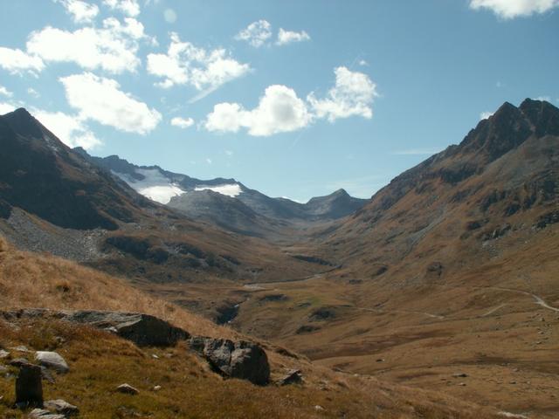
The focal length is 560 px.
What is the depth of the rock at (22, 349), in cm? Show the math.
Endpoints: (12, 347), (30, 351)
True span ≈ 29.0 cm
Span in the image = √((30 - 12)² + (351 - 347)²) = 18 px
Depth = focal length · true span / span in the image = 560 · 29.0 / 18 = 902.2 cm
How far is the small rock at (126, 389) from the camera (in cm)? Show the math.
Endpoints: (116, 387), (138, 391)
True span ≈ 29.7 cm
Span in the image = √((138 - 116)² + (391 - 387)²) = 22 px
Depth = focal length · true span / span in the image = 560 · 29.7 / 22 = 756.0 cm
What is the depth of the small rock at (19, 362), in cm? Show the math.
Endpoints: (9, 363), (28, 362)
True span ≈ 27.6 cm
Span in the image = √((28 - 9)² + (363 - 362)²) = 19 px
Depth = focal length · true span / span in the image = 560 · 27.6 / 19 = 813.5 cm
